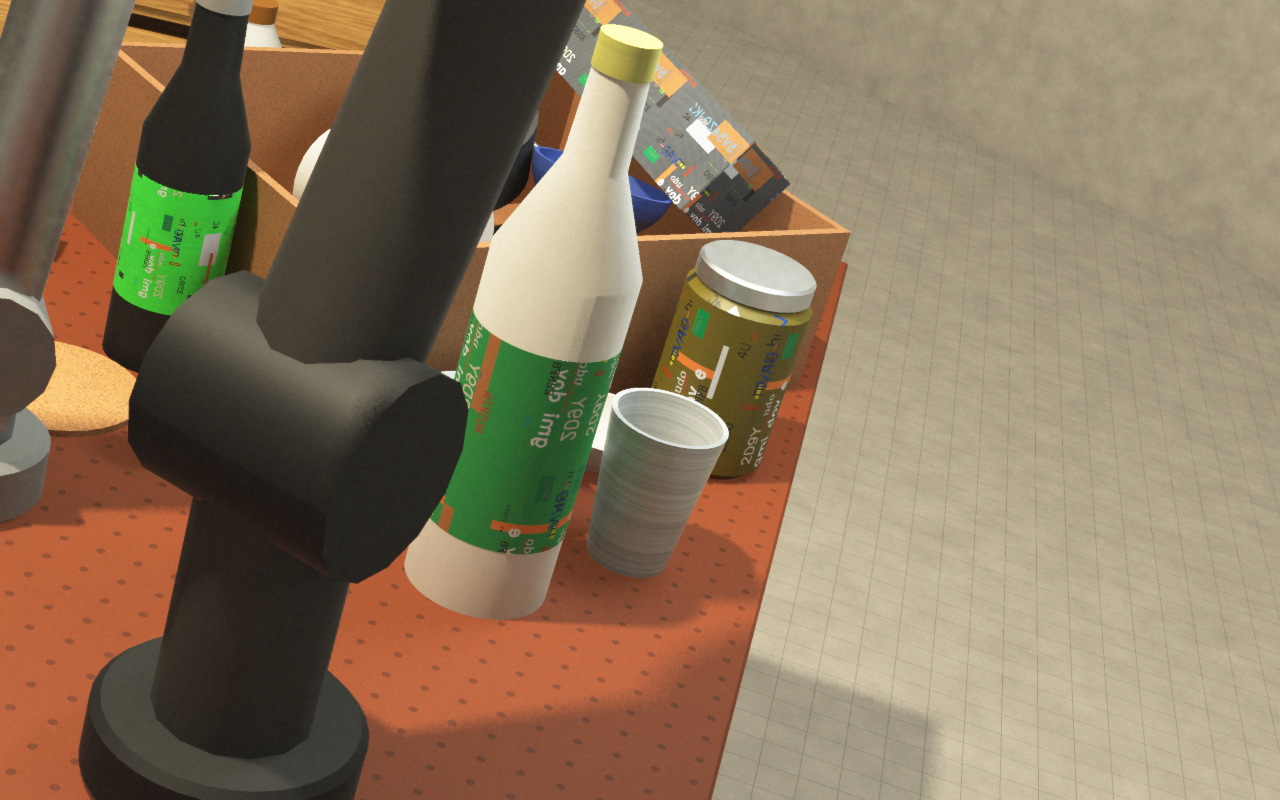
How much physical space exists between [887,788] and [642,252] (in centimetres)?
107.1

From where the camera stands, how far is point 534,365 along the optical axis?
37.77 inches

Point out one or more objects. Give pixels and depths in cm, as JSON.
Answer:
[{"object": "jar", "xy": [738, 343], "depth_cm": 118.7}, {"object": "cup", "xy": [650, 478], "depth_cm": 106.6}]

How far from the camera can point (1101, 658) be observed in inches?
99.50

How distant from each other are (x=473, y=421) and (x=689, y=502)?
0.510 feet

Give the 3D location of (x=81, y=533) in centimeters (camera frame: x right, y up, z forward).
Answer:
(-27.4, -6.6, 98.8)

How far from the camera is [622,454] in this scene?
3.507ft

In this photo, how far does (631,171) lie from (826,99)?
308.8 cm

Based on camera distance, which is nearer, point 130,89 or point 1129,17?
point 130,89

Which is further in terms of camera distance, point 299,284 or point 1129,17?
point 1129,17

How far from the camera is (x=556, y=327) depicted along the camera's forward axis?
0.951 m

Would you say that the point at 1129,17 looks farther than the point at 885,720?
Yes

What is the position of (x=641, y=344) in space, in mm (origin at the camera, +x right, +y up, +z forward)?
(1, 35, 1268)

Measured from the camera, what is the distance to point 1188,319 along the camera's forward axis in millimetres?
3837

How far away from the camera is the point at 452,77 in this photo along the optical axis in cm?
73.3

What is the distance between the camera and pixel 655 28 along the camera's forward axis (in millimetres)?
4640

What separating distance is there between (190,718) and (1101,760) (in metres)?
1.686

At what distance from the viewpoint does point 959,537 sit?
2720 millimetres
